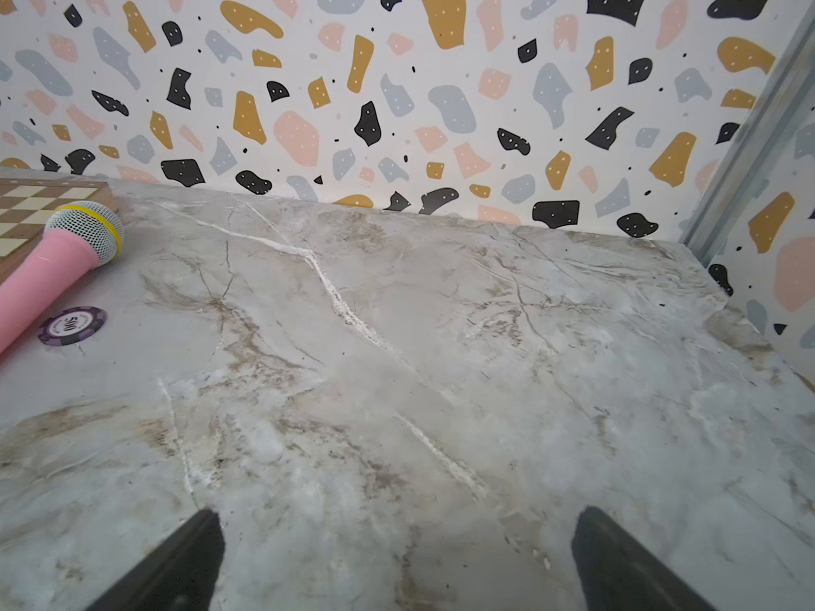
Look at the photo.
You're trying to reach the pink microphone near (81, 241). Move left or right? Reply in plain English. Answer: With respect to the fingers, the pink microphone near (81, 241) is located on the left.
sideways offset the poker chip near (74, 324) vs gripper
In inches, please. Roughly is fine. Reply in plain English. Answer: Relative to the jaws, the side-to-side position of the poker chip near (74, 324) is 9 inches to the left.
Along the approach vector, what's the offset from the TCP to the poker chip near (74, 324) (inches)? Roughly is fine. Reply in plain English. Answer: Ignoring sideways offset, the poker chip near (74, 324) is ahead of the fingertips along the gripper's pointing direction by 7 inches.
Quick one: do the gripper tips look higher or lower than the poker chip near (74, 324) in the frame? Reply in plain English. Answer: The gripper tips are lower in the frame.
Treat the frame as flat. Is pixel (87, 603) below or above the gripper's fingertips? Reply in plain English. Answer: In the frame, pixel (87, 603) is below the gripper's fingertips.
